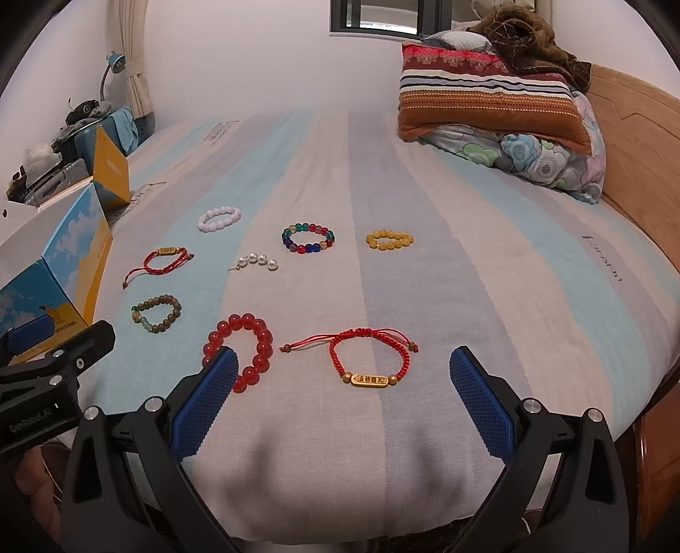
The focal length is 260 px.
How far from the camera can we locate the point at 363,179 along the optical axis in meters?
0.508

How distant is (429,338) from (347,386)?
0.293 feet

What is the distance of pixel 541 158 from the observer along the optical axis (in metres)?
0.554

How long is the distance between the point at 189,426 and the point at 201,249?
0.990ft

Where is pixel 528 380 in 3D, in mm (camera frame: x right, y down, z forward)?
(172, 98, 191)

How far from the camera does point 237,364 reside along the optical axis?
0.106 metres

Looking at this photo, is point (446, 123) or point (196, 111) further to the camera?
point (196, 111)

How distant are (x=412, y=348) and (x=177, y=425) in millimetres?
199

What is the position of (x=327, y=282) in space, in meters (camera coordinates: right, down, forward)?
(-0.021, 0.005, 0.278)

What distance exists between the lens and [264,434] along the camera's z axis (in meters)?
0.163

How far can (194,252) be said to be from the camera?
0.306 m

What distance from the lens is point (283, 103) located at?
39.79 inches

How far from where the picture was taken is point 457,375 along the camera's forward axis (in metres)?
0.102

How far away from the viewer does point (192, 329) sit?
22.6 cm

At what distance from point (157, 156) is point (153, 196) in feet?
1.492

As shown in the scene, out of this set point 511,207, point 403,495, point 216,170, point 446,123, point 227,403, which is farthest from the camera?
point 446,123

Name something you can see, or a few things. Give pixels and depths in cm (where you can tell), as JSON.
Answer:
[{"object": "striped bed", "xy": [488, 272], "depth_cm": 30.4}, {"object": "red cord bracelet", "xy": [367, 357]}, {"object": "red bead bracelet", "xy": [244, 350]}]

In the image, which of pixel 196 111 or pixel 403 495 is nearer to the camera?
pixel 403 495
